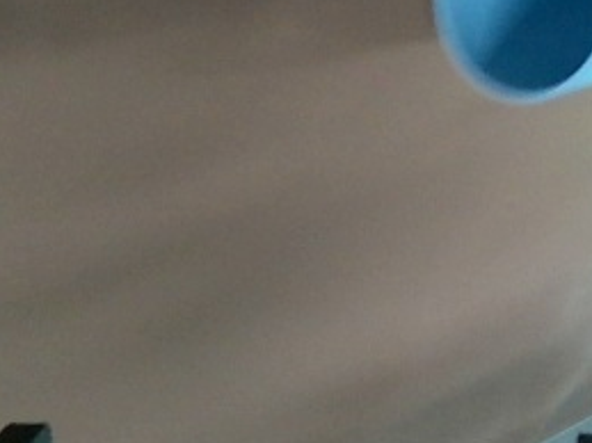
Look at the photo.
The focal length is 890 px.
Of the pair pixel 8,170 and pixel 332,181, the one farther out is pixel 332,181.
The distance between the lens and pixel 289,384 is 532 millimeters.
The camera's distance to pixel 209,151 comes out to 347 millimeters.
Seen from the camera, of pixel 62,39 and pixel 110,268 the further one is pixel 110,268.
